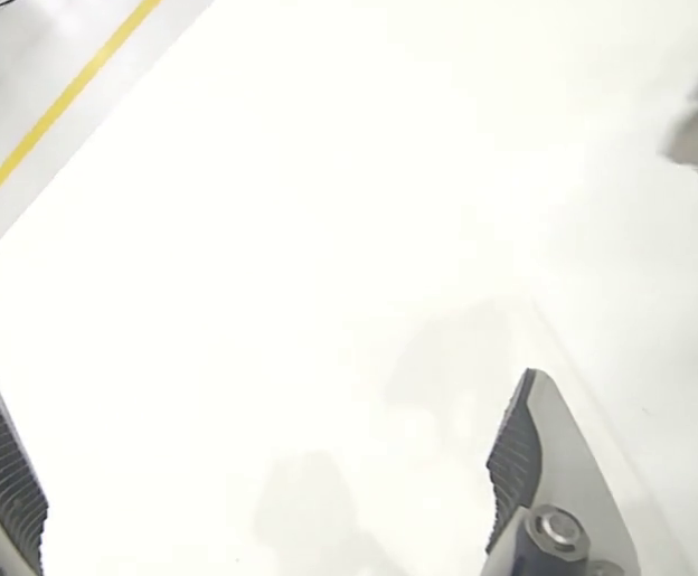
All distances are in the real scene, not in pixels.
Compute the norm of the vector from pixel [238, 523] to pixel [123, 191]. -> about 7.9 inches
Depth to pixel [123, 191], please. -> about 11.9 inches
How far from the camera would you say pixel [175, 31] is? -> about 63.7 inches
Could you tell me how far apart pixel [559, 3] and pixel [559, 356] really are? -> about 6.0 inches
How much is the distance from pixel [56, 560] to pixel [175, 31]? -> about 67.2 inches
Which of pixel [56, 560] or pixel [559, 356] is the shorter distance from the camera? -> pixel [559, 356]
